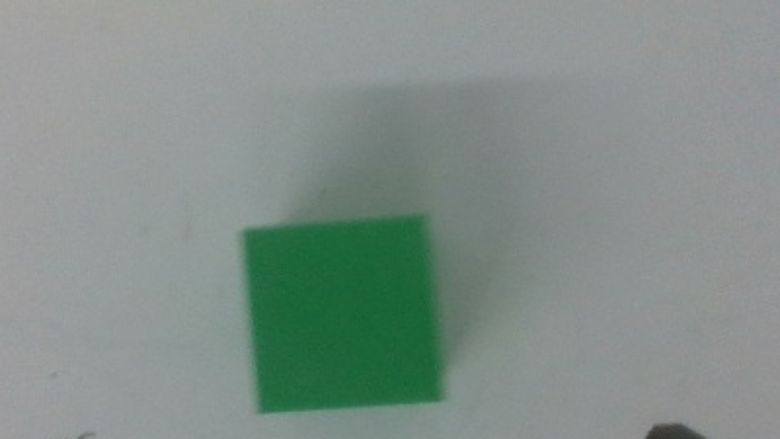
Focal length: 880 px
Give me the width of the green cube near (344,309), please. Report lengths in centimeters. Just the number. 4.8
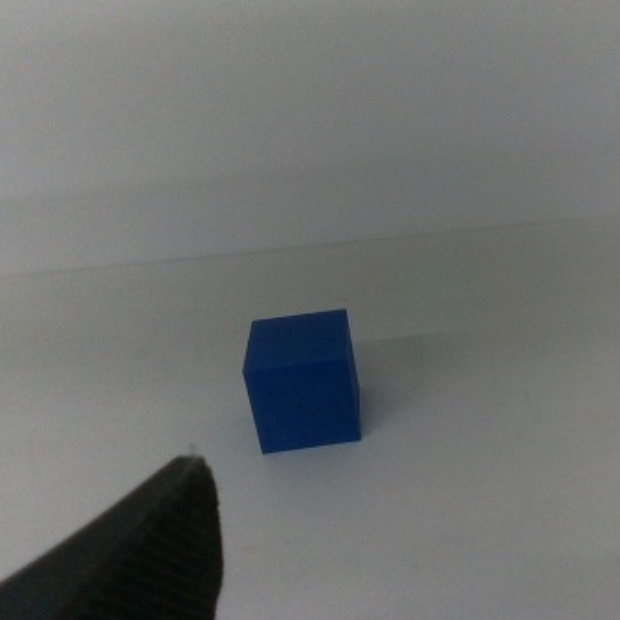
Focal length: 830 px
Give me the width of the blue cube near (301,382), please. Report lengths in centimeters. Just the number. 5.2
